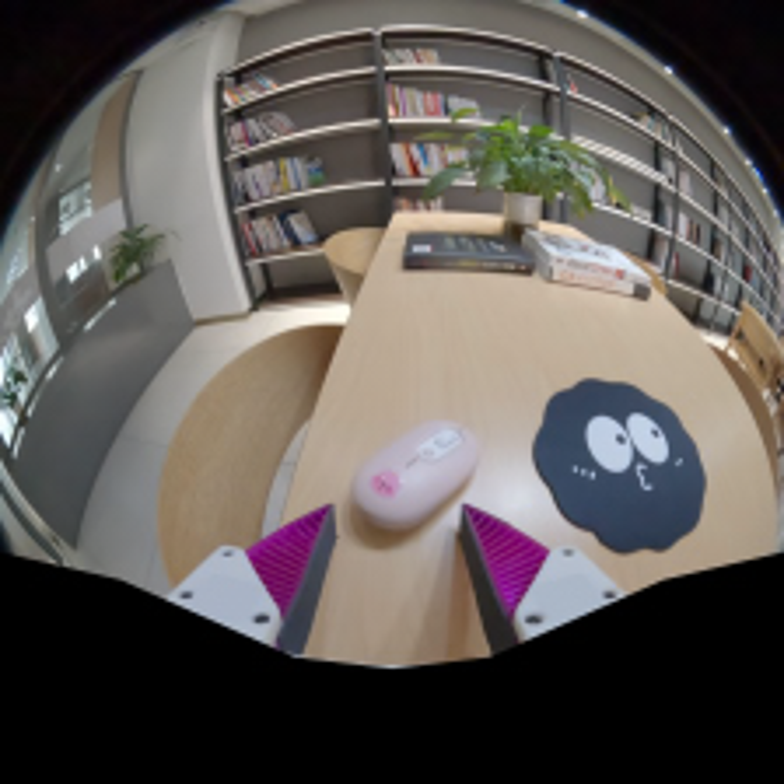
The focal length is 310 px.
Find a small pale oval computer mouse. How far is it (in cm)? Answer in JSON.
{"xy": [404, 484], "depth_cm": 18.7}
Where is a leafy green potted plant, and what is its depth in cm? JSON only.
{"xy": [533, 166], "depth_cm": 43.6}
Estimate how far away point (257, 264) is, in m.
2.16
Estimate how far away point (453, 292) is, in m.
0.45
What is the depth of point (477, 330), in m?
0.37
